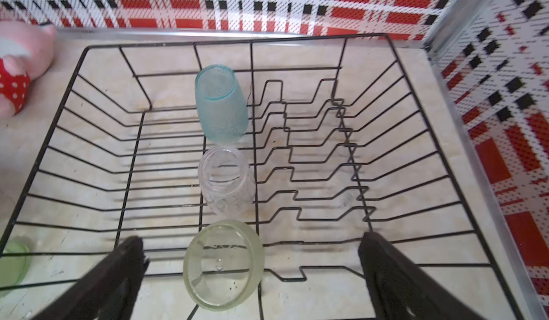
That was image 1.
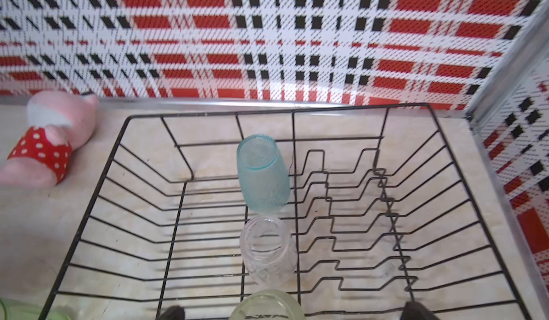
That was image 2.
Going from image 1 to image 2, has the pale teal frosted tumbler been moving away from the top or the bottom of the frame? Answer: the top
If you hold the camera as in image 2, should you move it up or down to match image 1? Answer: down
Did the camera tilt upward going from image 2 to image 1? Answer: no
